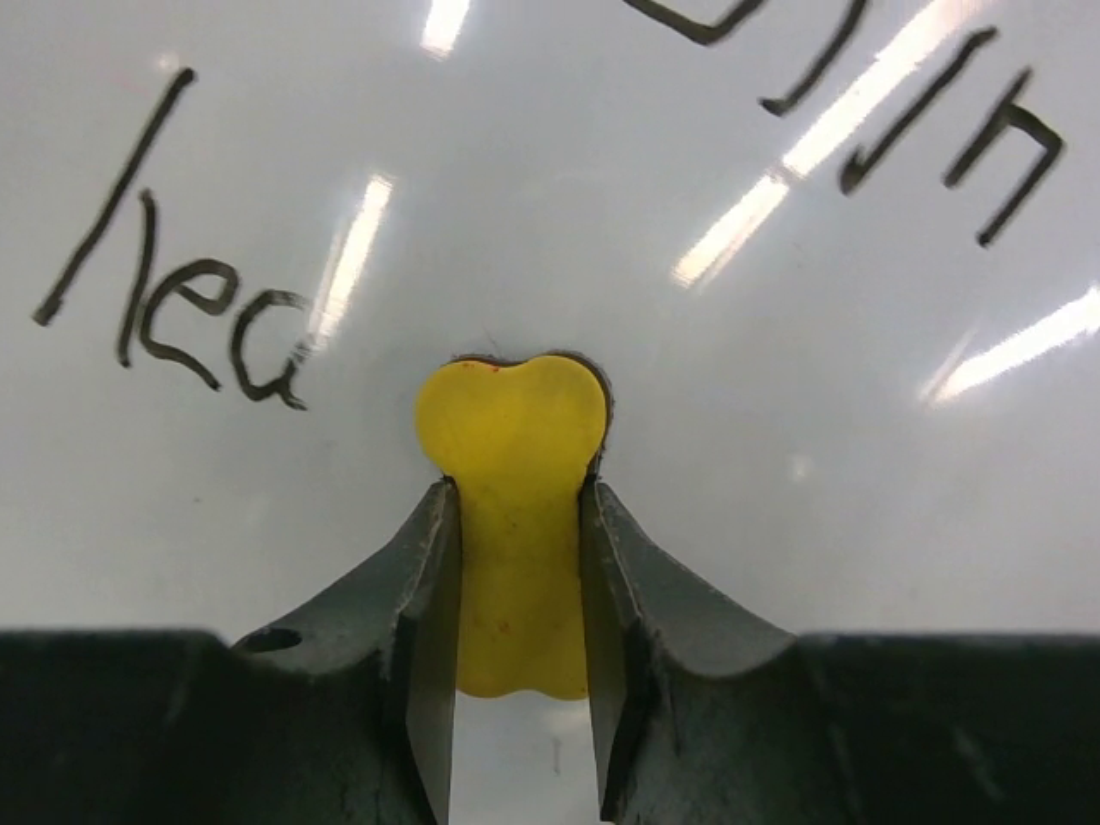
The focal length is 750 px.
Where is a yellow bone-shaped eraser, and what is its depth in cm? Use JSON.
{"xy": [507, 420], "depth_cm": 14.0}
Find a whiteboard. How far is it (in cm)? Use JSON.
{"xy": [827, 207], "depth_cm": 14.5}
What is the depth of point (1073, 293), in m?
0.15
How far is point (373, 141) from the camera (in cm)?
14.6
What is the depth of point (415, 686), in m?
0.07
